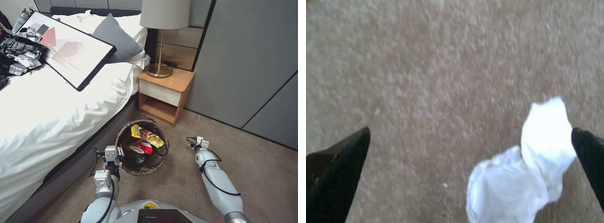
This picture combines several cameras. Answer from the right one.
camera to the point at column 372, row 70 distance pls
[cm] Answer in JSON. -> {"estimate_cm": 23}
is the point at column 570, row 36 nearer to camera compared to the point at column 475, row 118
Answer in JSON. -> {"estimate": false}
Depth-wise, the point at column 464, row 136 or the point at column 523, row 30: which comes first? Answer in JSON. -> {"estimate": "point at column 464, row 136"}
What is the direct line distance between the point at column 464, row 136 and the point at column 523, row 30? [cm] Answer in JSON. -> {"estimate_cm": 11}
